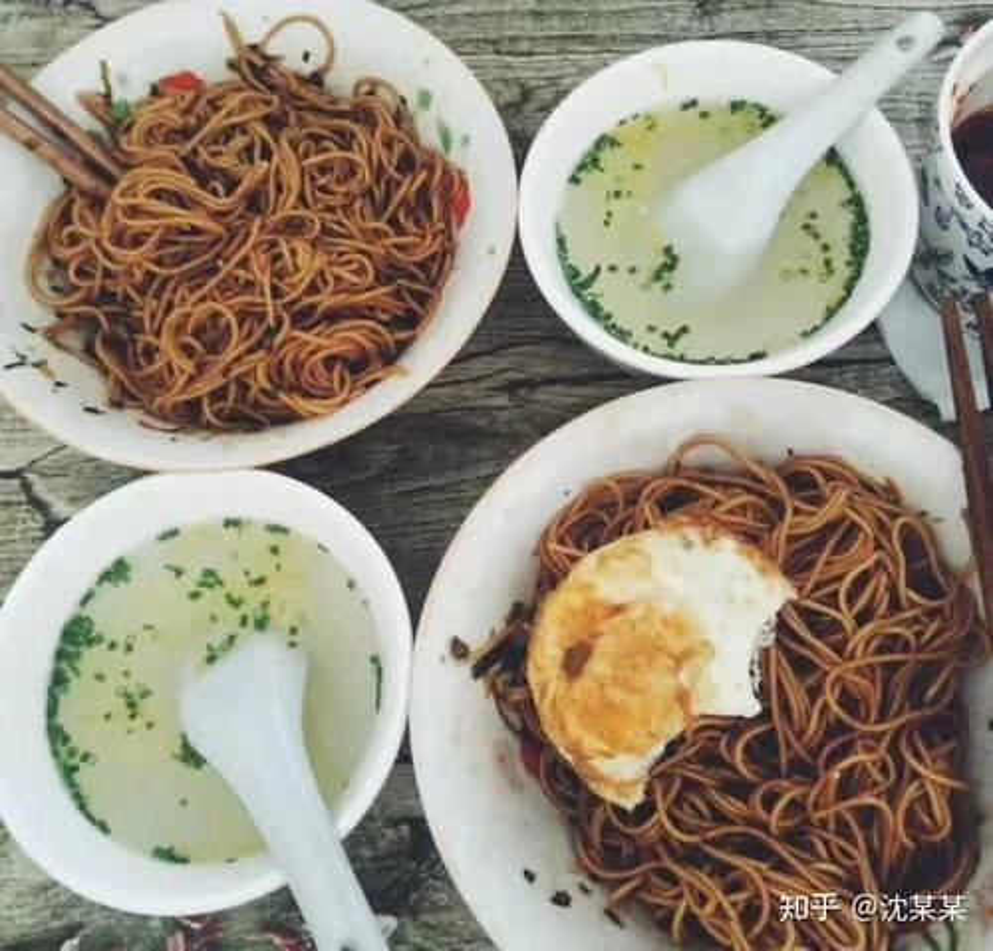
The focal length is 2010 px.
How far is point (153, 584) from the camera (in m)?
0.625
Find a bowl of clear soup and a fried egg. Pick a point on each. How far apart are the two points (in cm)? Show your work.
Bowl of clear soup: at (666, 147), depth ≈ 64.0 cm
Fried egg: at (650, 646), depth ≈ 56.8 cm
Difference across the image ≈ 15.3 cm
Depth difference = 64.0 − 56.8 = 7.2 cm
Total distance = √(difference across the image² + depth difference²) = √(15.3² + 7.2²) = 16.9 cm
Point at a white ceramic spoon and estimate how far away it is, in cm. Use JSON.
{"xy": [775, 167], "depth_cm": 59.0}
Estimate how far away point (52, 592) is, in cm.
60.6
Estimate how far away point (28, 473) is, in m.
0.660
